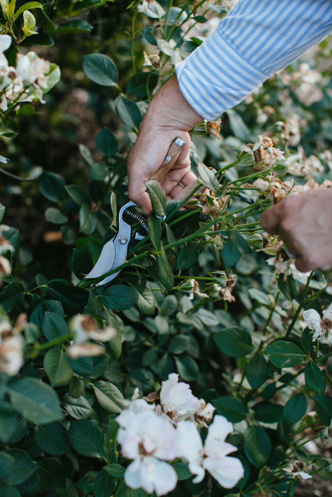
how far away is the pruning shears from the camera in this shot ~0.466 m
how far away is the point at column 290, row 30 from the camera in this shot ~0.472 m
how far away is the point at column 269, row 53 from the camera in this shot ~0.488 m
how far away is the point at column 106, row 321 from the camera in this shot ~0.460 m
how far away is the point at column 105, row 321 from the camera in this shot ~0.474 m
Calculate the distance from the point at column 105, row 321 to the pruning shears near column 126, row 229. ~0.111 m
